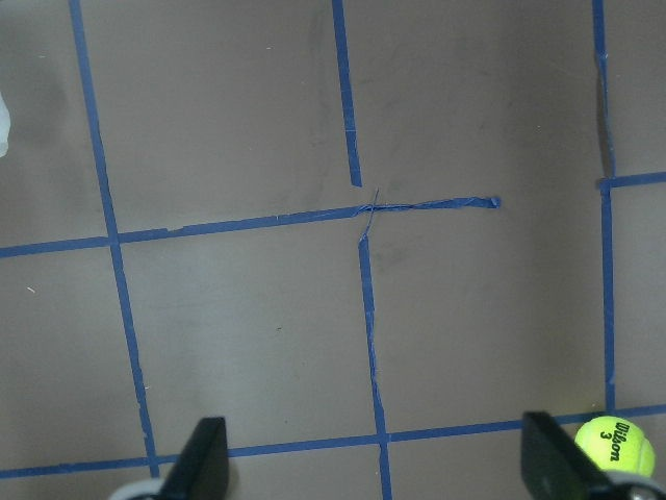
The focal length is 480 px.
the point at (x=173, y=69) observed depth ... 455 millimetres
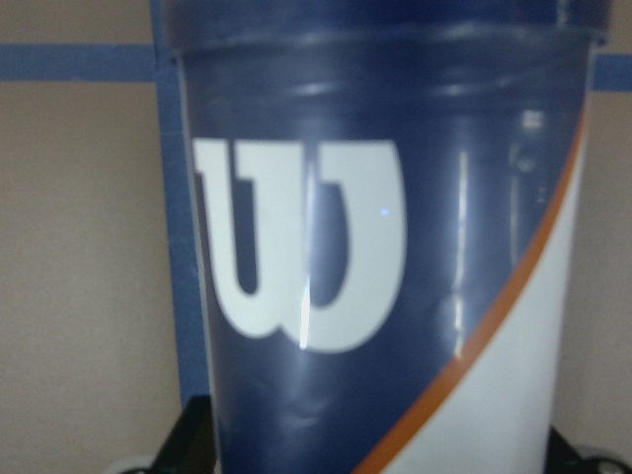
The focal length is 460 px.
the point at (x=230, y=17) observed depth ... 99 millimetres
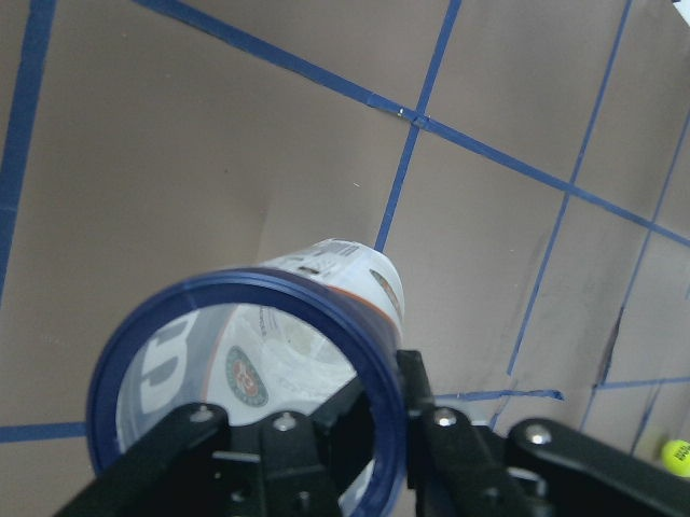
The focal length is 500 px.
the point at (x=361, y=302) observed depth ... 157 millimetres
